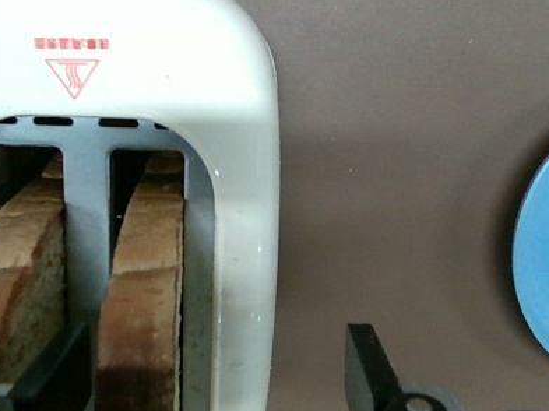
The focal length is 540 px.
**gripper axis vs the white toaster at (x=220, y=77): inside 5 centimetres? True or false?**
False.

**By how much should the gripper move forward to bring its tips level with the white toaster at (x=220, y=77)?**
About 2.1 centimetres along the axis.

